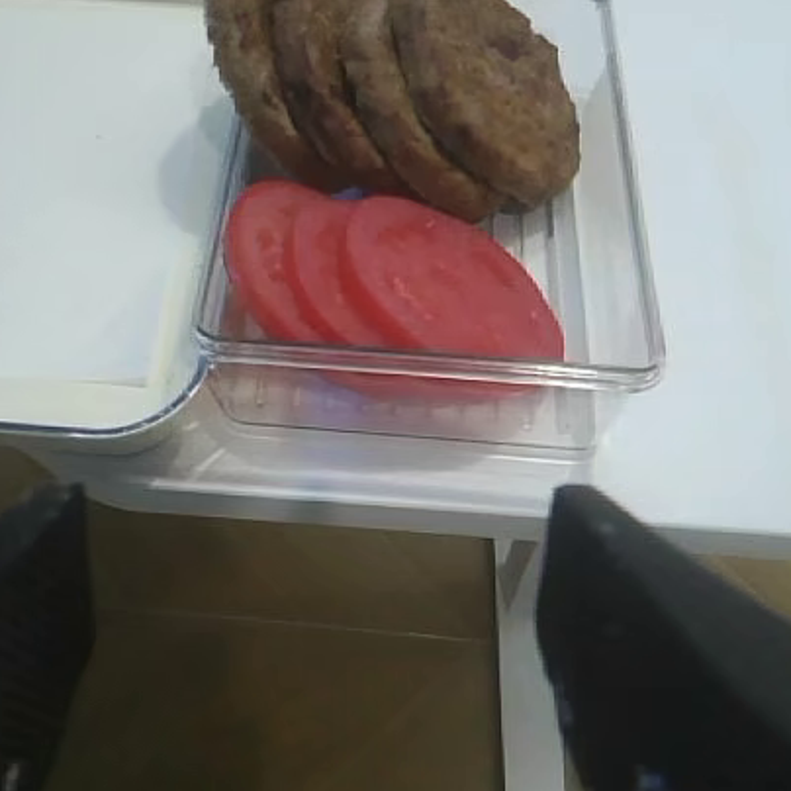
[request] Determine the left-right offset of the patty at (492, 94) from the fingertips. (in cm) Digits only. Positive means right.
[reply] 6.3
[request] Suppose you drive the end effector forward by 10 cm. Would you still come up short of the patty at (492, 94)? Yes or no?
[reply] yes
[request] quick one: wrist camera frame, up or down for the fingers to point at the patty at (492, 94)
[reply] up
